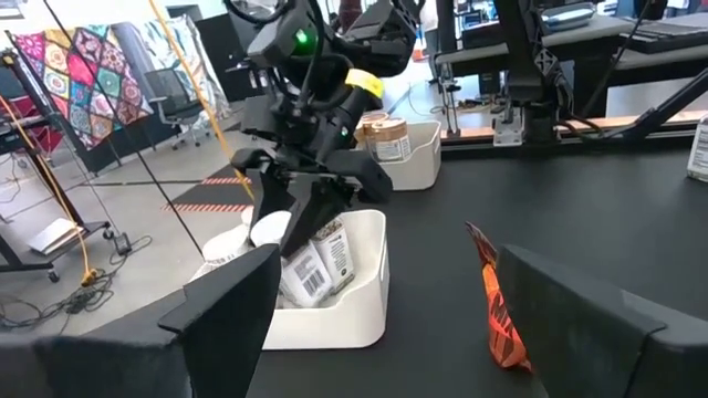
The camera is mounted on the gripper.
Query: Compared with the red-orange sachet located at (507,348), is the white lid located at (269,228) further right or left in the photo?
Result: left
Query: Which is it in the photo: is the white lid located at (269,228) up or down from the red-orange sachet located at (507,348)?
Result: up
